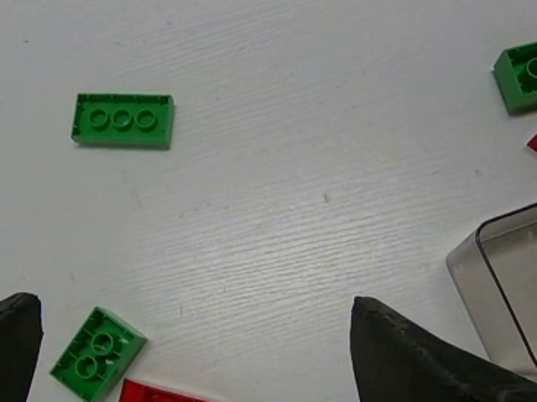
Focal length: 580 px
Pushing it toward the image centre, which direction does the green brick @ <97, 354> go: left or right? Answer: right
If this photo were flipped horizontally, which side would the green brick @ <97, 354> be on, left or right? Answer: right
